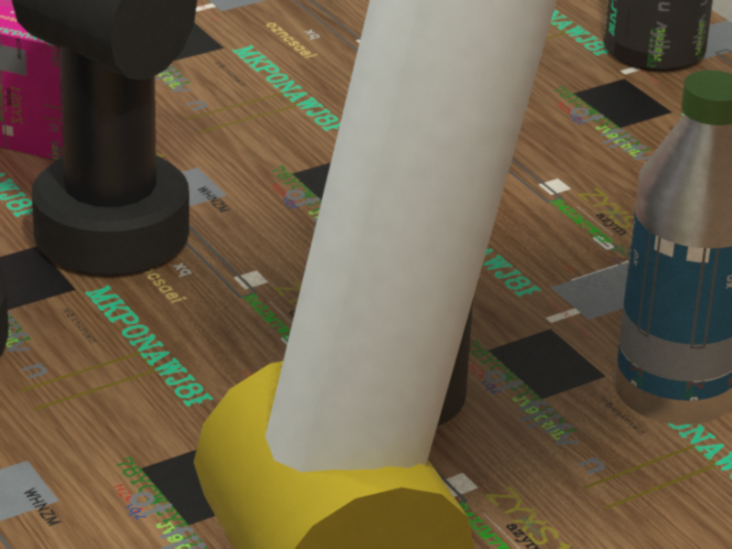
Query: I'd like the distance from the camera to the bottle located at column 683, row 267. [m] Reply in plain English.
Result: Roughly 1.11 m.
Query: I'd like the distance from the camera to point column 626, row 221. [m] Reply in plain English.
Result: Roughly 1.32 m.
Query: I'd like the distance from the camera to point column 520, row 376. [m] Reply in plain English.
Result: Roughly 1.19 m.
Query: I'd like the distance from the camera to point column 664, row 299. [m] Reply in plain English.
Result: Roughly 1.13 m.
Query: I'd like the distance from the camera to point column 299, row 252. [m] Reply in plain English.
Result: Roughly 1.28 m.
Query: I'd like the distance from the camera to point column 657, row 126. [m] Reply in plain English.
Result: Roughly 1.41 m.
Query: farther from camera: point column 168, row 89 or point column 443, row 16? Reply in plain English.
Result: Point column 168, row 89 is the farther one.
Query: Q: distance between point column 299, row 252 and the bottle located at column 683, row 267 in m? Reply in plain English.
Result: Around 0.25 m.
